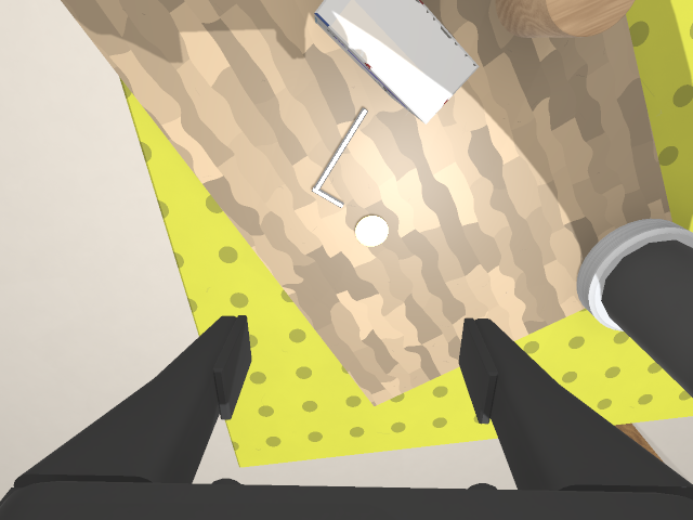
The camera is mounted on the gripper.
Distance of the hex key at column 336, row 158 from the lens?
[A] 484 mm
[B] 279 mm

[B] 279 mm

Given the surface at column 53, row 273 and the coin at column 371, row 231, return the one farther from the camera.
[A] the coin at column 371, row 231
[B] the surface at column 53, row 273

[B] the surface at column 53, row 273

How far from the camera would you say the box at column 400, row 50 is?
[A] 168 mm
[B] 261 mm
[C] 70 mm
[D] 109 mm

[A] 168 mm

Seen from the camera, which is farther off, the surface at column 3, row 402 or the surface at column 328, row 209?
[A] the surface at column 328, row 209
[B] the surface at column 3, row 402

[B] the surface at column 3, row 402

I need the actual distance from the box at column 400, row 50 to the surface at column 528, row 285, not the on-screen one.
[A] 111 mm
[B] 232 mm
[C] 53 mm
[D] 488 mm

[B] 232 mm

